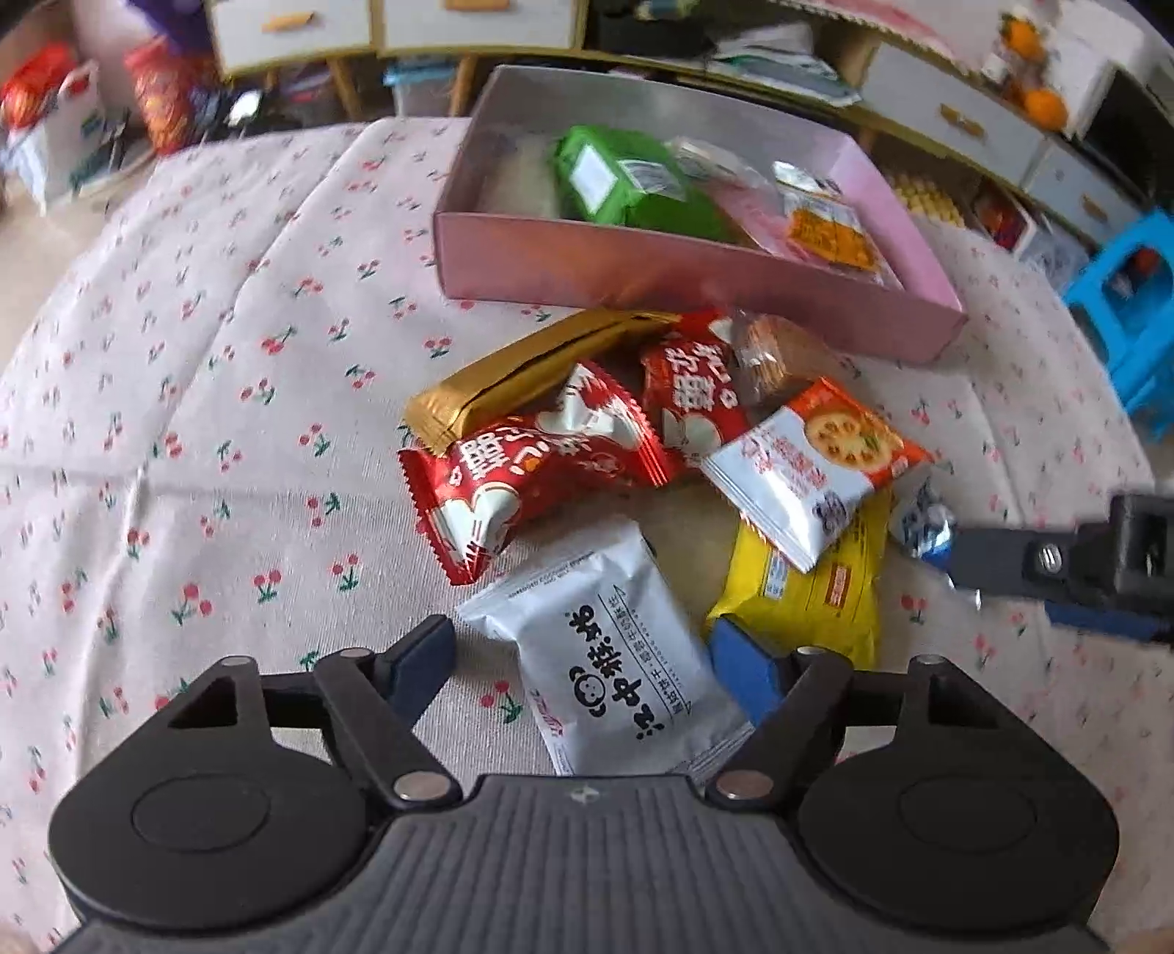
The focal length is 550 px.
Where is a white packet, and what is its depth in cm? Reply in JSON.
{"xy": [624, 661], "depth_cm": 14.3}
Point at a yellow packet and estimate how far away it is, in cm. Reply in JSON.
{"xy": [815, 588], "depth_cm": 15.9}
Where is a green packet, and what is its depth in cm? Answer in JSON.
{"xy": [624, 184], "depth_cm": 20.5}
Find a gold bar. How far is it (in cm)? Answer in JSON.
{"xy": [529, 375], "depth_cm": 17.9}
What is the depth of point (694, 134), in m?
0.31
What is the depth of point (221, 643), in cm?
14.7
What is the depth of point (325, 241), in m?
0.24
